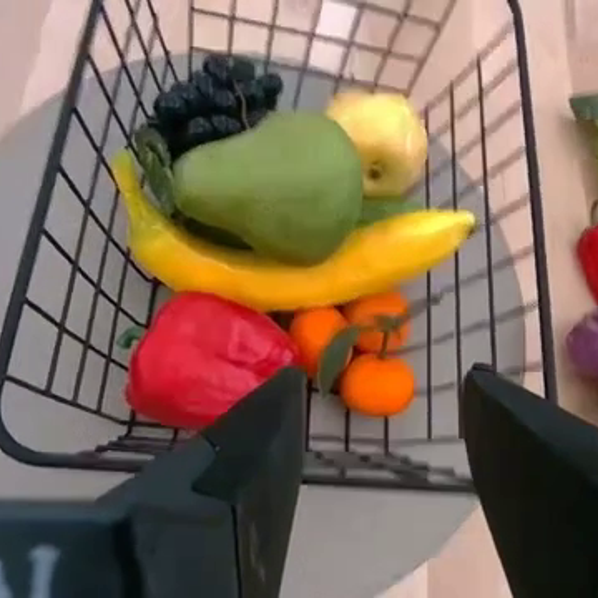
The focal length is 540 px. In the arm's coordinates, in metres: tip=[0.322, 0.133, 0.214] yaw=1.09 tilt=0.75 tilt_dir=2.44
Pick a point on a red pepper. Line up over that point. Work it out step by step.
Red pepper: pixel (206, 354)
Where the gripper would land: (274, 463)
Error right in the picture ≈ -0.040 m
Error up in the picture ≈ 0.044 m
Picture right, in the arm's axes = (cos(yaw), sin(yaw)) = (cos(1.09), sin(1.09)) = (0.462, 0.887)
Picture up, in the arm's axes = (-sin(yaw), cos(yaw)) = (-0.887, 0.462)
Move = error right × picture right + error up × picture up = -0.040 × (0.462, 0.887) + 0.044 × (-0.887, 0.462) = (-0.058, -0.015) m
Goal = tip + move = (0.322, 0.133) + (-0.058, -0.015) = (0.264, 0.118) m
Length of the move = √((-0.058)² + (-0.015)²) = 0.060 m
Lined up before moving (within 0.02 m)? 0.060 ≥ 0.02, so no
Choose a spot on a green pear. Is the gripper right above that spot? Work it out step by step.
Green pear: pixel (273, 180)
Where the gripper would land: (274, 463)
Error right in the picture ≈ -0.016 m
Error up in the picture ≈ 0.119 m
Picture right, in the arm's axes = (cos(yaw), sin(yaw)) = (cos(1.09), sin(1.09)) = (0.462, 0.887)
Picture up, in the arm's axes = (-sin(yaw), cos(yaw)) = (-0.887, 0.462)
Move = error right × picture right + error up × picture up = -0.016 × (0.462, 0.887) + 0.119 × (-0.887, 0.462) = (-0.113, 0.041) m
Goal = tip + move = (0.322, 0.133) + (-0.113, 0.041) = (0.209, 0.174) m
Length of the move = √((-0.113)² + 0.041²) = 0.120 m
Lined up (within 0.02 m)? 0.120 ≥ 0.02, so no
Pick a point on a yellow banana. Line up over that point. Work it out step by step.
Yellow banana: pixel (299, 288)
Where the gripper would land: (274, 463)
Error right in the picture ≈ 0.006 m
Error up in the picture ≈ 0.089 m
Picture right, in the arm's axes = (cos(yaw), sin(yaw)) = (cos(1.09), sin(1.09)) = (0.462, 0.887)
Picture up, in the arm's axes = (-sin(yaw), cos(yaw)) = (-0.887, 0.462)
Move = error right × picture right + error up × picture up = 0.006 × (0.462, 0.887) + 0.089 × (-0.887, 0.462) = (-0.076, 0.046) m
Goal = tip + move = (0.322, 0.133) + (-0.076, 0.046) = (0.246, 0.179) m
Length of the move = √((-0.076)² + 0.046²) = 0.089 m
Lined up before moving (within 0.02 m)? 0.089 ≥ 0.02, so no
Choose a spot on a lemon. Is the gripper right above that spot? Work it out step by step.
Lemon: pixel (379, 138)
Where the gripper would land: (274, 463)
Error right in the picture ≈ 0.050 m
Error up in the picture ≈ 0.185 m
Picture right, in the arm's axes = (cos(yaw), sin(yaw)) = (cos(1.09), sin(1.09)) = (0.462, 0.887)
Picture up, in the arm's axes = (-sin(yaw), cos(yaw)) = (-0.887, 0.462)
Move = error right × picture right + error up × picture up = 0.050 × (0.462, 0.887) + 0.185 × (-0.887, 0.462) = (-0.141, 0.130) m
Goal = tip + move = (0.322, 0.133) + (-0.141, 0.130) = (0.181, 0.263) m
Length of the move = √((-0.141)² + 0.130²) = 0.192 m
Lined up (within 0.02 m)? 0.192 ≥ 0.02, so no
